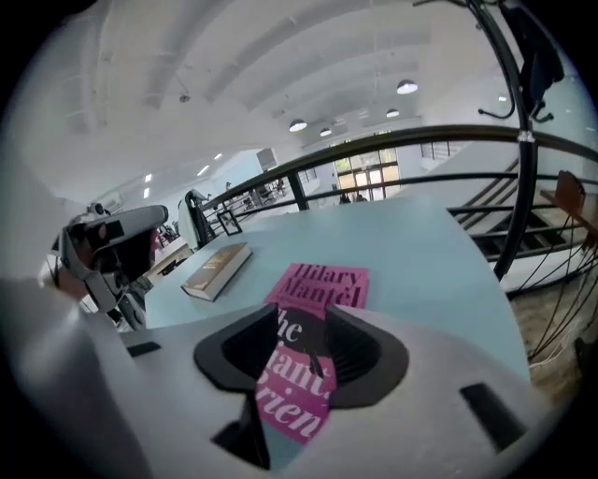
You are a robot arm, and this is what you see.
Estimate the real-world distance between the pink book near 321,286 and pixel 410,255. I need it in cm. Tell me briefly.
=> Somewhere around 19 centimetres.
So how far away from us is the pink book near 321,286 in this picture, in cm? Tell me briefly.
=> About 22 centimetres.
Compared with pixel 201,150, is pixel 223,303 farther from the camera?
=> no
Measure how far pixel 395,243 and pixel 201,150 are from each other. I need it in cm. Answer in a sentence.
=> The distance is about 415 centimetres.
